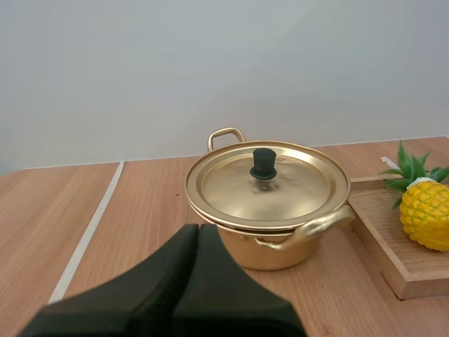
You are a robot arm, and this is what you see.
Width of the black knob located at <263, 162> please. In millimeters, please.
21 mm
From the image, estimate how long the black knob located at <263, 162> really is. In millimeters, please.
32 mm
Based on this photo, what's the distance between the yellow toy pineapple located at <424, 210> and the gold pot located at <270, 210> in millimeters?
148 mm
